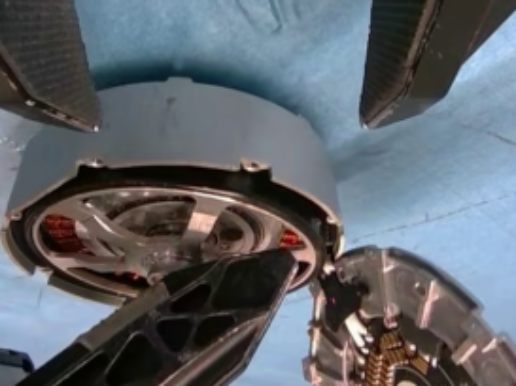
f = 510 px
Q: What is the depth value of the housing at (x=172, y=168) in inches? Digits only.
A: 4.7
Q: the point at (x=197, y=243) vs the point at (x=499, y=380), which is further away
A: point at (x=197, y=243)
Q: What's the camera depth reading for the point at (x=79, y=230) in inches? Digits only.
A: 5.7
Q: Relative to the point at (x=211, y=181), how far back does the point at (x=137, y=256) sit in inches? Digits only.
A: 1.2
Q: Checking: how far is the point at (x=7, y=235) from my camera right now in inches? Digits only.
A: 5.7
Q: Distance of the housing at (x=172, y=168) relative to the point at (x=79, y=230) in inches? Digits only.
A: 1.7
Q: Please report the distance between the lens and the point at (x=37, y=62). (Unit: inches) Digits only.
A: 3.1
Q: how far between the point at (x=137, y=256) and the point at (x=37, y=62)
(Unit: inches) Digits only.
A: 3.2
